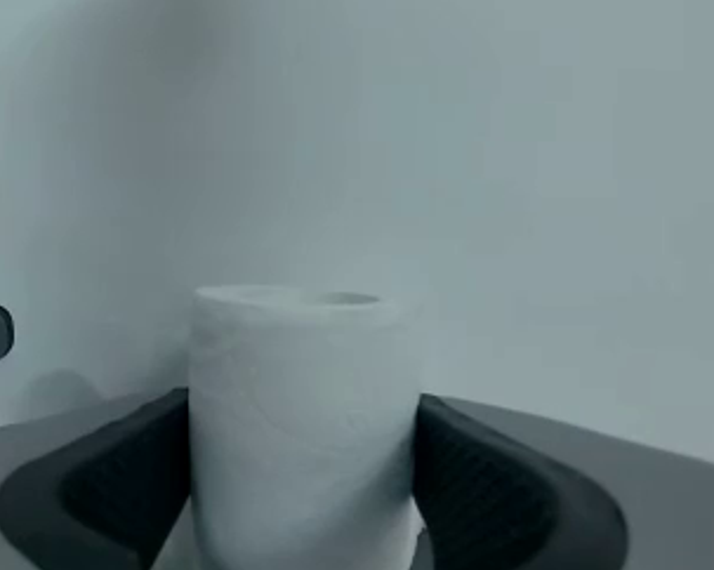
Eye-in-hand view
1. Distance of the surface at (413, 196) from the lens? Give it in cm. Round it. Say it as you would aloud.
Fifteen centimetres.
2. Please estimate how far the surface at (258, 64) lies from the surface at (177, 24). Give it in cm. Round it. Say it as you would aloud.
Six centimetres.
3. distance from camera to the surface at (316, 3)? Give it in cm. Round it. Say it as you would aloud.
Fourteen centimetres.
4. Along the viewing direction, how far away is the surface at (635, 337)? Give it in cm. Round it. Say it as you would aloud.
Fifteen centimetres.
5. Could you estimate how far the surface at (258, 64) is from the camera? Give it in cm. Round it. Say it as you would aloud.
Fifteen centimetres.
